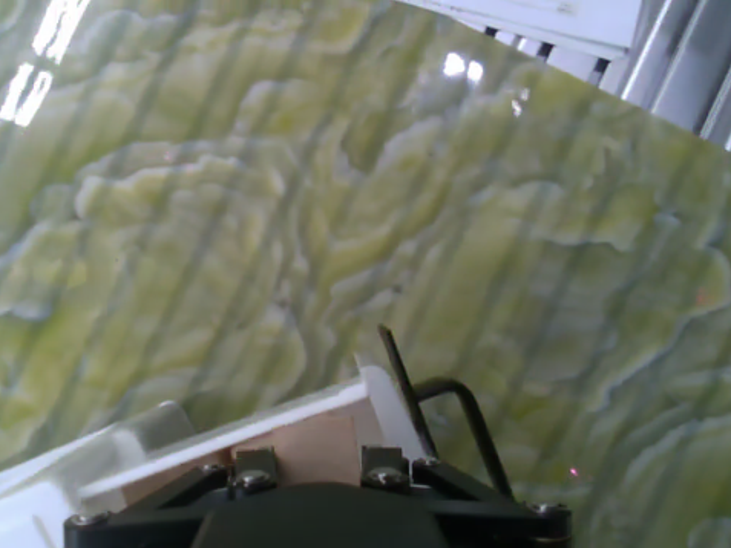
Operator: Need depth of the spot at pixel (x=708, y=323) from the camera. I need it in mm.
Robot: Maybe 487 mm.
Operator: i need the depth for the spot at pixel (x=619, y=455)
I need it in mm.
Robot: The spot at pixel (x=619, y=455) sits about 484 mm away.
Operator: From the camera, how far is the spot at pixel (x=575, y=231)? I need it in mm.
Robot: That's 486 mm.
